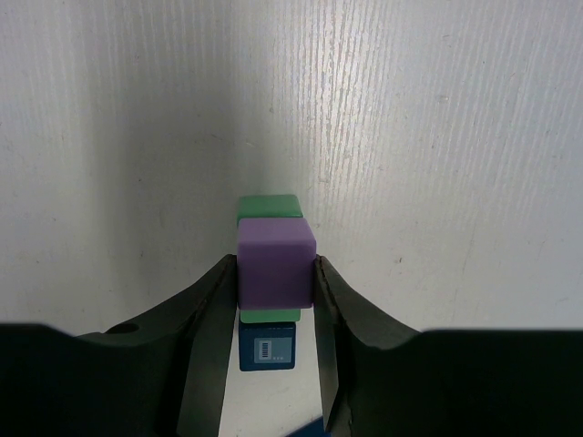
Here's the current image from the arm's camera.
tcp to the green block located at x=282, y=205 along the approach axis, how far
The green block located at x=282, y=205: 0.033 m.

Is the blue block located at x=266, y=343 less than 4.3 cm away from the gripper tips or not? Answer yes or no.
No.

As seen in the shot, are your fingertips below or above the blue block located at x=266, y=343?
In the shot, the fingertips are above the blue block located at x=266, y=343.

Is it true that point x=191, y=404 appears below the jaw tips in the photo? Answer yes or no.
Yes.

